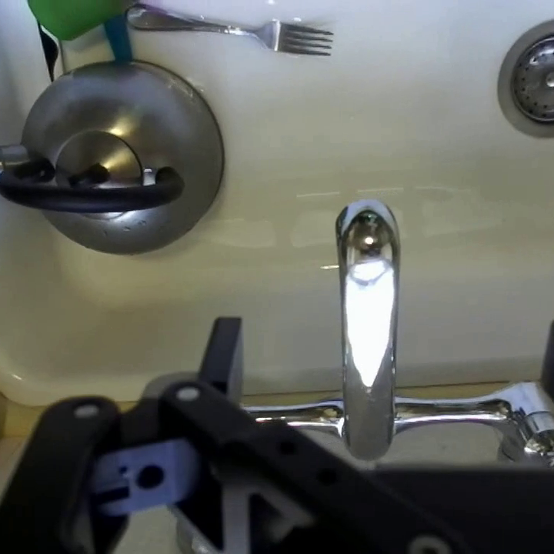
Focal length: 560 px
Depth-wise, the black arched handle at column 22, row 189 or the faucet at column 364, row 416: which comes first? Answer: Closer: the faucet
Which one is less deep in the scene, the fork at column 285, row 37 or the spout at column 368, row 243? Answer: The spout is closer.
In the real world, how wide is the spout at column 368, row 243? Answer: Close to 2.6 centimetres.
